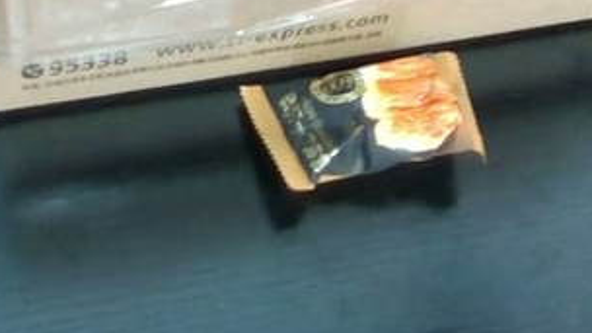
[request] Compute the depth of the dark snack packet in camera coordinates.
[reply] About 45.0 centimeters
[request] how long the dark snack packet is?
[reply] About 8.4 centimeters
